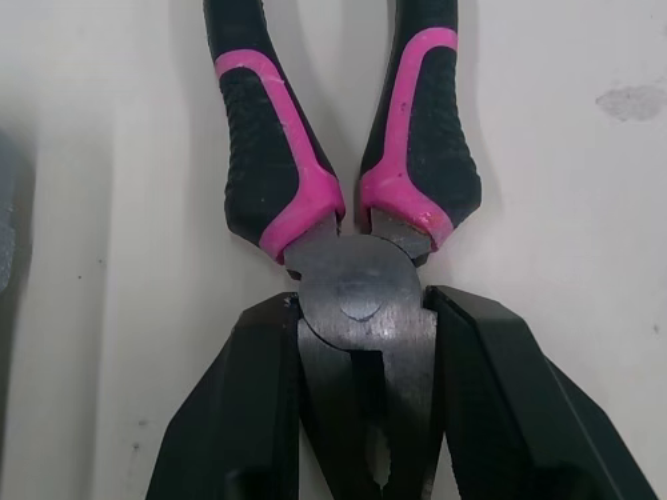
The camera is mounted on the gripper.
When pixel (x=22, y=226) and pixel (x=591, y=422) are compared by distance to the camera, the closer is pixel (x=591, y=422).
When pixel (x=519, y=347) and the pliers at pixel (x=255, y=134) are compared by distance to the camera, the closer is pixel (x=519, y=347).
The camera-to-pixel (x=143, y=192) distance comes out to 11.9 cm.
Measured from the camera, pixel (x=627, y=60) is 12.9 cm away.
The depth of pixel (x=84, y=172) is 12.0 cm.
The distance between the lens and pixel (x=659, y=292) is 11.0 cm.
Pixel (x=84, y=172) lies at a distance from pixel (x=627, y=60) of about 13.3 cm.
